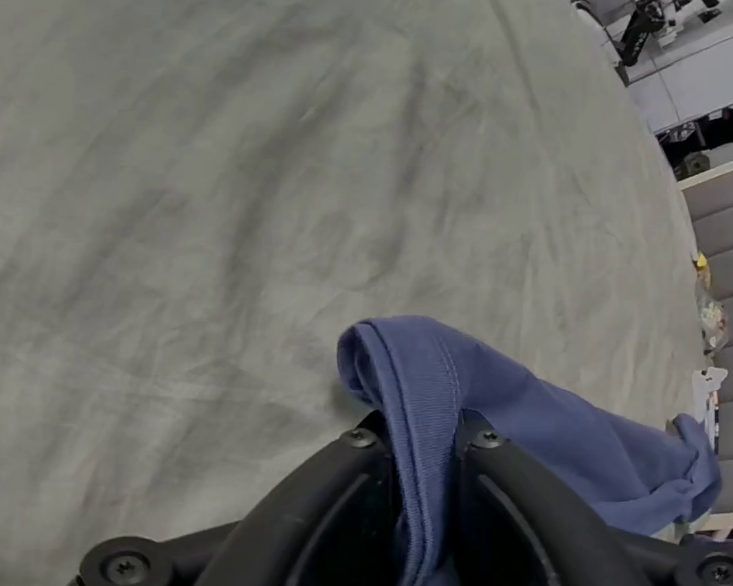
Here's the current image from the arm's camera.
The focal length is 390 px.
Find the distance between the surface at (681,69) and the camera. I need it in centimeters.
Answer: about 221.8 cm
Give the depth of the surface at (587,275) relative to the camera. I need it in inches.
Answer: about 11.5 in
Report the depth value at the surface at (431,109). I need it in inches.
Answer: about 7.8 in
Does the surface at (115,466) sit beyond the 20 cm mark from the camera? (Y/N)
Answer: N
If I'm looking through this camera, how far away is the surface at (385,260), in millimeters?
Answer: about 156 mm
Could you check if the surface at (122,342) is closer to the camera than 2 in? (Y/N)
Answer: N
